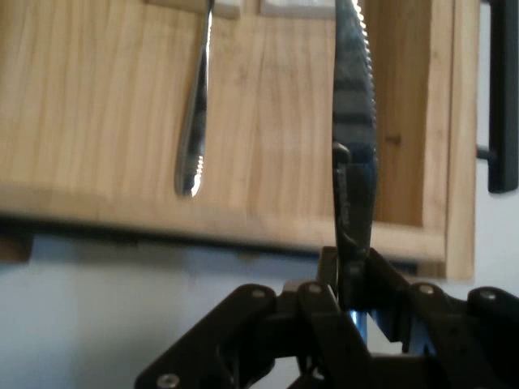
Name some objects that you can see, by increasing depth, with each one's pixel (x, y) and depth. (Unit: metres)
1. silver metal utensil handle: [189, 167]; 0.370 m
2. wooden drawer: [93, 94]; 0.377 m

